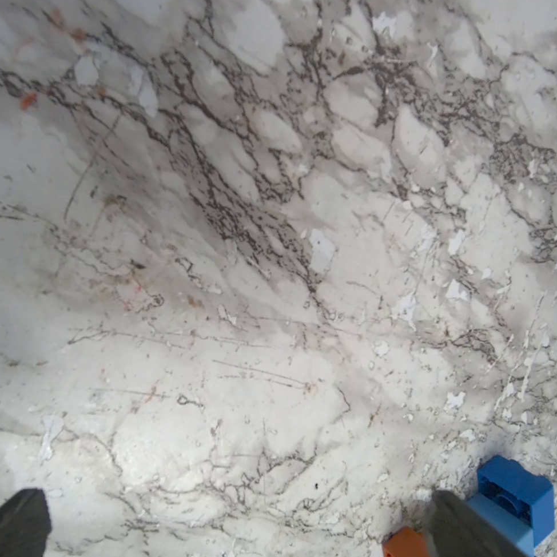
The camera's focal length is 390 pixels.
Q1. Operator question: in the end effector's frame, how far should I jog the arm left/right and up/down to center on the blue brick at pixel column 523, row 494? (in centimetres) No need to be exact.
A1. It's 17 cm to the right and 11 cm down.

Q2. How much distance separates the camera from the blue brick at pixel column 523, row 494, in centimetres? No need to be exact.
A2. It's roughly 22 cm from the lens.

